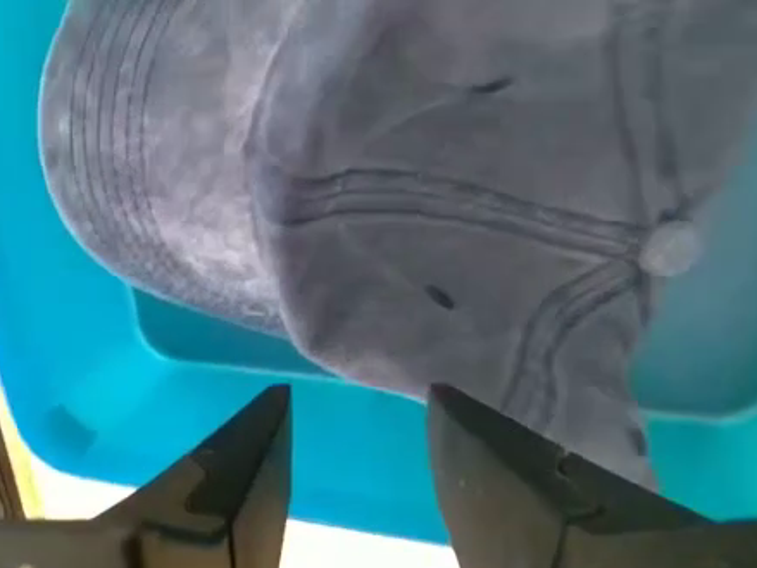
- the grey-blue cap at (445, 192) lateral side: Right
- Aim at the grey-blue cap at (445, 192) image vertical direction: Up
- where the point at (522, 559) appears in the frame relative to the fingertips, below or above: Below
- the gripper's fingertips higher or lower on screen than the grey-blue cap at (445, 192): Lower
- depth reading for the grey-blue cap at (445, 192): 6 inches
